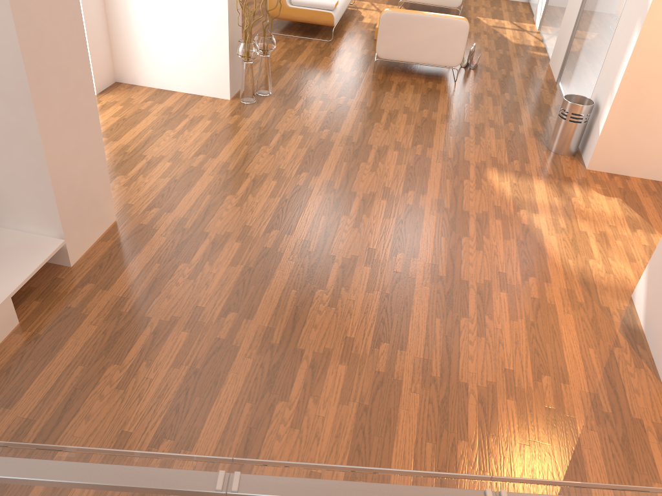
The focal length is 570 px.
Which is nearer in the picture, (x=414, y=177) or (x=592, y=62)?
(x=414, y=177)

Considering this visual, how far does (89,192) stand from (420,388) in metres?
2.10

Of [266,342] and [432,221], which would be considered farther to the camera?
[432,221]

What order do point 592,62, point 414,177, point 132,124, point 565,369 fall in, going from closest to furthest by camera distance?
point 565,369 → point 414,177 → point 132,124 → point 592,62

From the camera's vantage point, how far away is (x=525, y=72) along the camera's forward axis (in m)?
6.62

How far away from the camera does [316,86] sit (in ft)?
18.7

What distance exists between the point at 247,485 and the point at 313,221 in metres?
2.46

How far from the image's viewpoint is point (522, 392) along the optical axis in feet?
8.91

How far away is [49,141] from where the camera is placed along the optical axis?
9.15 ft

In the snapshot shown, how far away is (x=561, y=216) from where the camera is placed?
4069mm

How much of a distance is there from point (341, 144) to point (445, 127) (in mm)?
1086

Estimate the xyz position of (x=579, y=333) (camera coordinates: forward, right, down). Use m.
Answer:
(3.08, 1.34, 0.46)

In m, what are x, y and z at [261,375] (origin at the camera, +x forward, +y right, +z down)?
(2.67, -0.32, 0.59)

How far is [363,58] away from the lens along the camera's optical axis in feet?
21.5

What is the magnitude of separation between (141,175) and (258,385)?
6.85 feet

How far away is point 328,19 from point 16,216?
15.8ft

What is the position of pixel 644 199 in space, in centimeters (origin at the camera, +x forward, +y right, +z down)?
(437, 239, -37)

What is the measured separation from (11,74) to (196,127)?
221 centimetres

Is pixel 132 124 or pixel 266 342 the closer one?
pixel 266 342

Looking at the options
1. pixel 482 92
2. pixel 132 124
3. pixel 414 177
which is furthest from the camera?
pixel 482 92

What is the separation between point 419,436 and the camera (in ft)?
8.10

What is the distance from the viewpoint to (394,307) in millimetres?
3133

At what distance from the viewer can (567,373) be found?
2.84 metres
